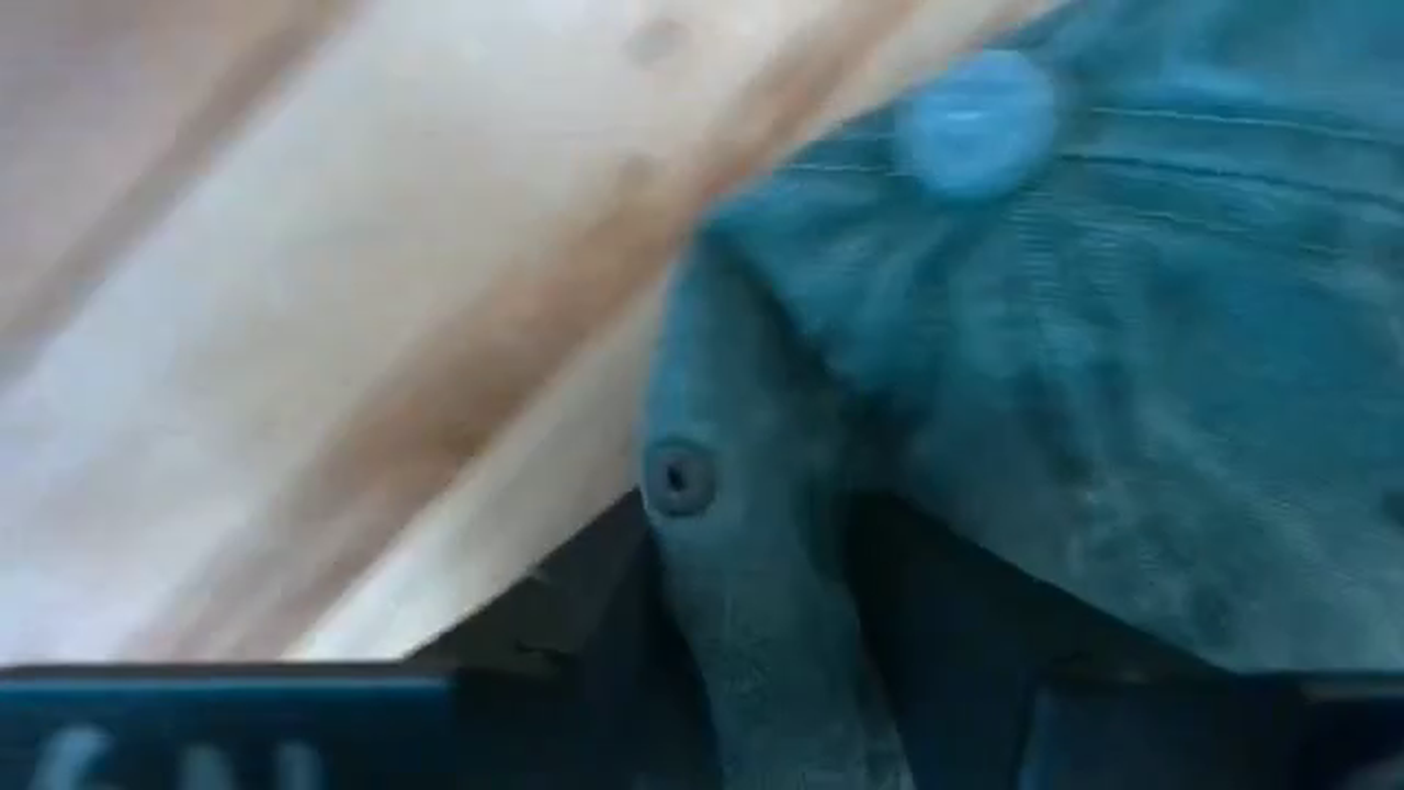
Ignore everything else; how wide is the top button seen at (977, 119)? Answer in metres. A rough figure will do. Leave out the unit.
0.02
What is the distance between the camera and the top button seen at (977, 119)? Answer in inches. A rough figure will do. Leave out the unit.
3
